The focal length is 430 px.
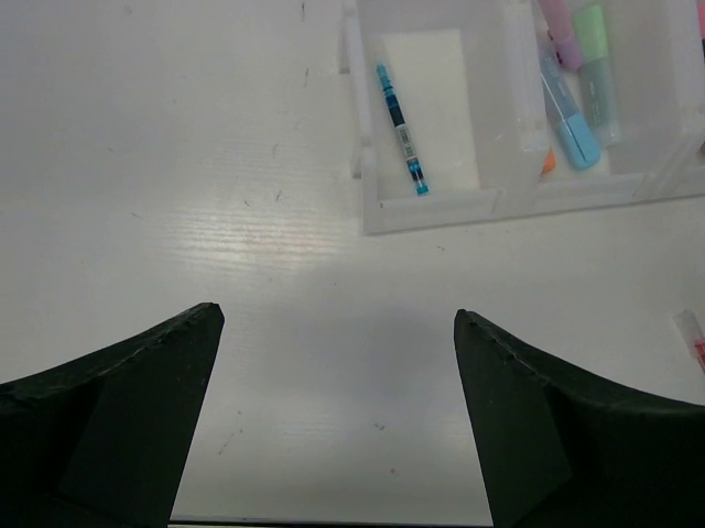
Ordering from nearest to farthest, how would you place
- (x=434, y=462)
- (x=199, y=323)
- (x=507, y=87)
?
1. (x=199, y=323)
2. (x=507, y=87)
3. (x=434, y=462)

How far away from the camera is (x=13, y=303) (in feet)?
1.11

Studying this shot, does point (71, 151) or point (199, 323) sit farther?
point (71, 151)

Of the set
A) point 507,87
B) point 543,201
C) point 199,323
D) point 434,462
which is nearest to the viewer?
point 199,323

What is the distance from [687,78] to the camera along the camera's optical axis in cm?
30.2

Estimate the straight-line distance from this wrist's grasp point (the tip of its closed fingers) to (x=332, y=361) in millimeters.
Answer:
219

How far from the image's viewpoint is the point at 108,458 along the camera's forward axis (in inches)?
3.30

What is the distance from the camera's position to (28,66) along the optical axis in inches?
13.39

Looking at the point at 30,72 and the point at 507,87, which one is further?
the point at 30,72

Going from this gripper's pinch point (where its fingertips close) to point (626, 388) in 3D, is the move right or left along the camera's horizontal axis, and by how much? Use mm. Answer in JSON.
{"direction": "right", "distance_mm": 58}

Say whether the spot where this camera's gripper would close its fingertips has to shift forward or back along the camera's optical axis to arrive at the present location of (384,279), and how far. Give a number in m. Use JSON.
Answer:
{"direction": "forward", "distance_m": 0.214}

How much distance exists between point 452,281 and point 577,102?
192 millimetres

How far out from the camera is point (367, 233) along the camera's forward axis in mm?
362

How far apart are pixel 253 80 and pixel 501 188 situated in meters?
0.22

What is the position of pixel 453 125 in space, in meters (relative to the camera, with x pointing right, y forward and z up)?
(0.086, 0.368, 0.121)

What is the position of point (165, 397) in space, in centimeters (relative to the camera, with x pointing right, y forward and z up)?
(-4.7, 10.9, -3.3)

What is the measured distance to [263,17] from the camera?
35.5cm

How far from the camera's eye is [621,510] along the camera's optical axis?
0.06 metres

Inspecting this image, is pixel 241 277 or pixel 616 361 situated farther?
pixel 616 361

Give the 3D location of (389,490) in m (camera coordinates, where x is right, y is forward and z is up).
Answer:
(0.031, 0.364, -0.188)

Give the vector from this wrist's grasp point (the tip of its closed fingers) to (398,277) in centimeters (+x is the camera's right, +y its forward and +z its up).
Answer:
(4.5, 21.5, 0.9)

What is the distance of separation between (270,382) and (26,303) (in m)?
0.20

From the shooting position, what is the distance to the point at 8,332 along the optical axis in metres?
0.34

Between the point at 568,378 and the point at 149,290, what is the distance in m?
0.33

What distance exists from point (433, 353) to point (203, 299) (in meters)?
0.20

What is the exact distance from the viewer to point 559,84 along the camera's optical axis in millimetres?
359

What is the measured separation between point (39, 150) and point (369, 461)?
369 mm
